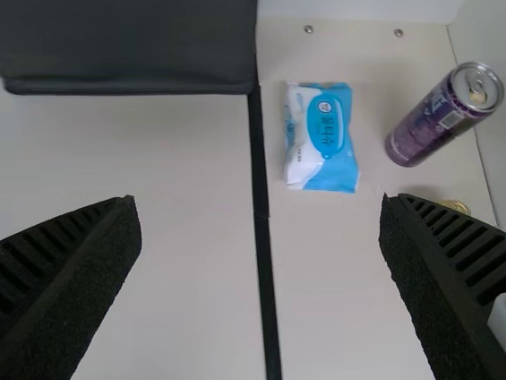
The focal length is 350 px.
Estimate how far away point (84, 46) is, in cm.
36.9
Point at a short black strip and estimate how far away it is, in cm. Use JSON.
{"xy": [263, 232], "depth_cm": 41.6}
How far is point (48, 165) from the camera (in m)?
0.403
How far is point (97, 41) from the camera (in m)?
0.364
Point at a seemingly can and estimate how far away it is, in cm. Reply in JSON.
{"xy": [468, 93], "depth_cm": 32.7}
